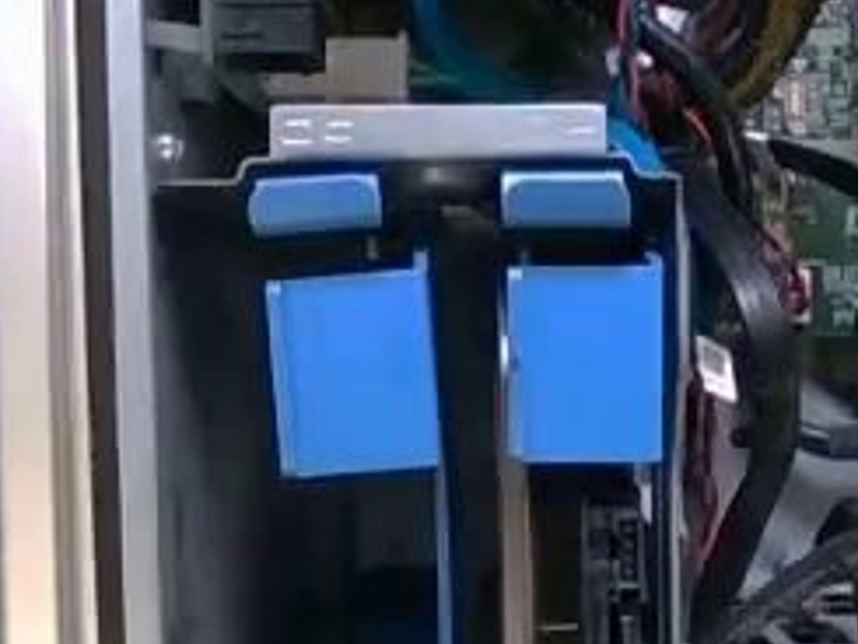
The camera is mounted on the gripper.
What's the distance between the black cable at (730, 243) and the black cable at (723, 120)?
1.2 inches.
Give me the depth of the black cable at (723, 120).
9.4 inches.
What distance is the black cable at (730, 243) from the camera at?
8.7 inches.
